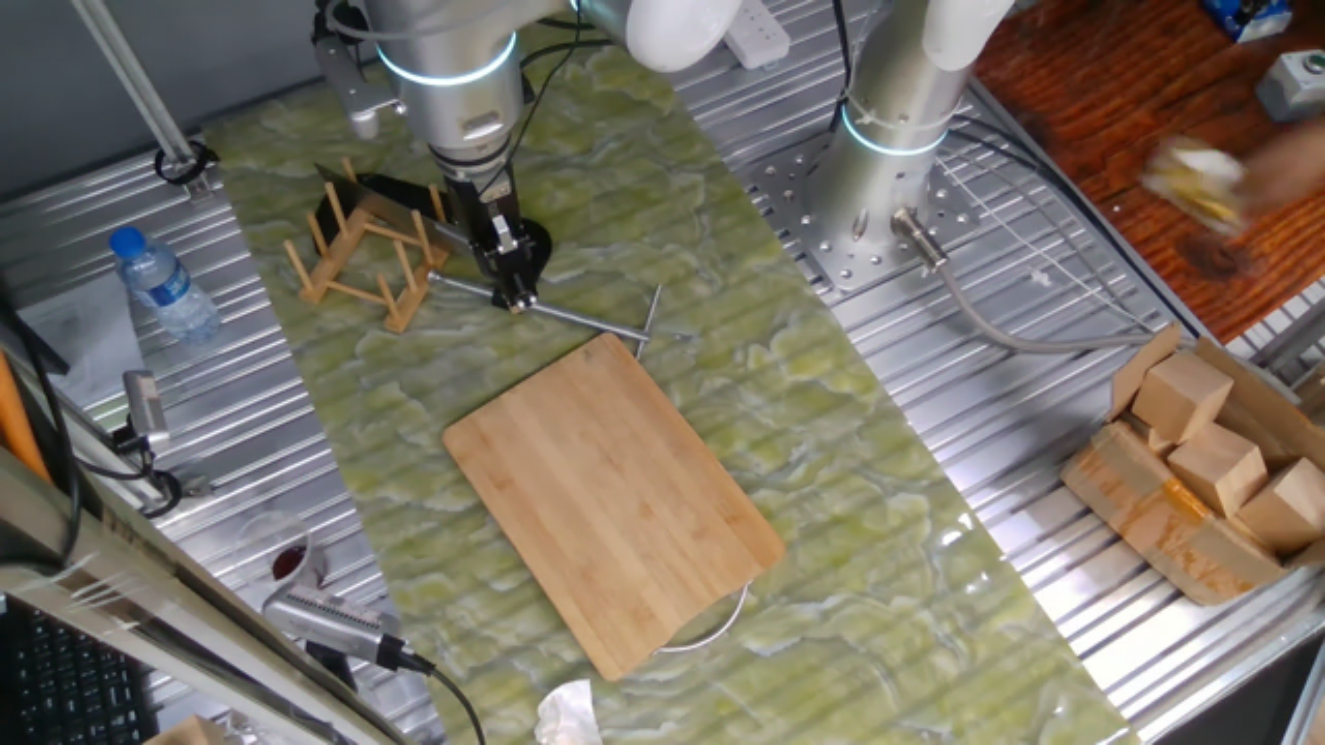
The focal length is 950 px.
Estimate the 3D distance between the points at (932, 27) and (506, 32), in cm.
44.4
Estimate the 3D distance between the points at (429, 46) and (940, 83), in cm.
56.9
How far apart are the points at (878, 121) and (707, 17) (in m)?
0.467
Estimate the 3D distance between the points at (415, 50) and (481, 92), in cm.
6.1
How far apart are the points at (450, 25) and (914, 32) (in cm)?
50.4
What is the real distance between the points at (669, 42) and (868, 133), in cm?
50.3
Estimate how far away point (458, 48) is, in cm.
65.2
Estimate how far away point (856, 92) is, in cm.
105.4
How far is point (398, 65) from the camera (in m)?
0.671
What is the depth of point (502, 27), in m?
0.669
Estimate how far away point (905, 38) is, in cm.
95.2
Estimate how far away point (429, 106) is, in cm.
70.0
